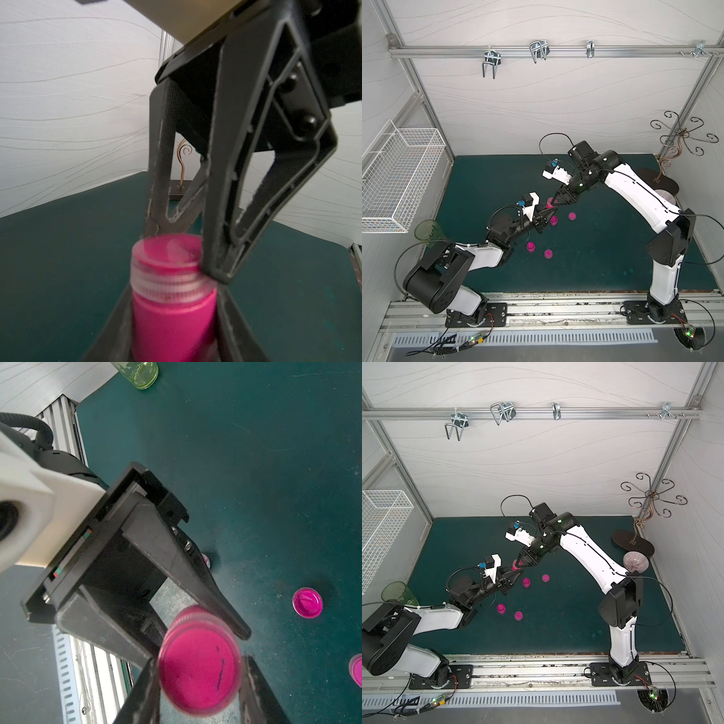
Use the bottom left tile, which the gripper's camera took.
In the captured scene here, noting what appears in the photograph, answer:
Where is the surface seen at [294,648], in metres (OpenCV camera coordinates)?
(0.143, 0.123, 0.289)

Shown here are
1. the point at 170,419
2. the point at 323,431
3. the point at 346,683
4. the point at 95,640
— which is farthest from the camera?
the point at 170,419

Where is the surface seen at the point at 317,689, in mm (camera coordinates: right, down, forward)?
(163, 162, 272)

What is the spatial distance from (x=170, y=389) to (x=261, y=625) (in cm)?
41.9

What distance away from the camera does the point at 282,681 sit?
28.9cm

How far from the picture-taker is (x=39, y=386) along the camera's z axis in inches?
20.53

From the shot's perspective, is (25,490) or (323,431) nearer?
(25,490)

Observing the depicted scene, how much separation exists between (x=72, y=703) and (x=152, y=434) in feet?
1.526

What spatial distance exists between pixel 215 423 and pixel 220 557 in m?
0.213

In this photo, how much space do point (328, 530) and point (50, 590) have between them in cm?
31.0

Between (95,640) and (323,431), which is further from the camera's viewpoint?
(323,431)

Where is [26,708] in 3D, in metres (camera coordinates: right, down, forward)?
(-0.285, 0.286, 0.461)

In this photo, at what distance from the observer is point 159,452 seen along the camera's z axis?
16.95 inches

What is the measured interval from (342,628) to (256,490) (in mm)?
199

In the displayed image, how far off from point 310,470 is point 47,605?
1.097 ft

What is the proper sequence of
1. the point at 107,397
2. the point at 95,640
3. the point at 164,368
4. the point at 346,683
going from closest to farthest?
the point at 95,640 < the point at 346,683 < the point at 164,368 < the point at 107,397

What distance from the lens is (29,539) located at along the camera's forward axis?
0.293 feet

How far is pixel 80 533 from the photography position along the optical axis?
0.132 metres

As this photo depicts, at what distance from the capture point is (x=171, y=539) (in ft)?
0.400

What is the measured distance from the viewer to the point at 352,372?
12.19 inches

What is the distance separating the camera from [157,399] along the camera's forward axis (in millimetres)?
453

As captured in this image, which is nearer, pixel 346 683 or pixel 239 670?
pixel 239 670

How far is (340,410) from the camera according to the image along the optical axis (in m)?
0.309
